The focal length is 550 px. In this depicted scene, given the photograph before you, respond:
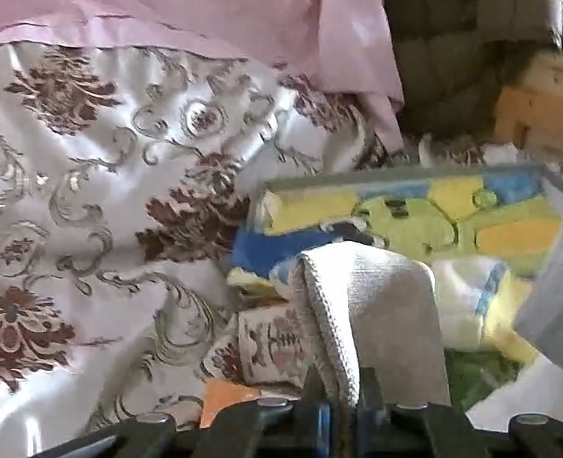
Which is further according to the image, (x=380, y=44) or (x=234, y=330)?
(x=380, y=44)

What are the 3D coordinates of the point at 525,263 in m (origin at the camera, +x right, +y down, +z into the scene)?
(0.235, 0.033, 0.497)

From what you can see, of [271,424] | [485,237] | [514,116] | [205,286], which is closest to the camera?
[271,424]

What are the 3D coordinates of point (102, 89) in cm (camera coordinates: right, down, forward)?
(-24.2, -18.6, 69.8)

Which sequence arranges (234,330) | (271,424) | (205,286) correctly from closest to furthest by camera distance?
(271,424) → (234,330) → (205,286)

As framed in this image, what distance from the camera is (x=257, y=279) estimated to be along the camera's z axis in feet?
1.463

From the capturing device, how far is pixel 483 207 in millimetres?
611

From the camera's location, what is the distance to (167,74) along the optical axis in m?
0.751

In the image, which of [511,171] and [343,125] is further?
[343,125]

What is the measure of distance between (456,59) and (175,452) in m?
0.853

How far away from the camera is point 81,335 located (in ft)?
1.317

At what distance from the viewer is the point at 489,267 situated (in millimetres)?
335

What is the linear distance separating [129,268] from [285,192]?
0.217 m

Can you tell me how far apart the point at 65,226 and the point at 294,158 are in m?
0.307

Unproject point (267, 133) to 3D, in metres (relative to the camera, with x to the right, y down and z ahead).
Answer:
(-0.019, -0.118, 0.680)

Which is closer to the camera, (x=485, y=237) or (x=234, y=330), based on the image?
(x=234, y=330)

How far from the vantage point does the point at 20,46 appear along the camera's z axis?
71.7cm

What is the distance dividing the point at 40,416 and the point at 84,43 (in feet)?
2.002

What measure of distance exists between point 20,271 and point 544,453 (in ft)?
1.587

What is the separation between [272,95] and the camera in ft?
2.425

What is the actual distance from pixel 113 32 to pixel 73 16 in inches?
3.49

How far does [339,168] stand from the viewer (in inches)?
28.73

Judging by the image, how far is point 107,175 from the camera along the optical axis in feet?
1.957
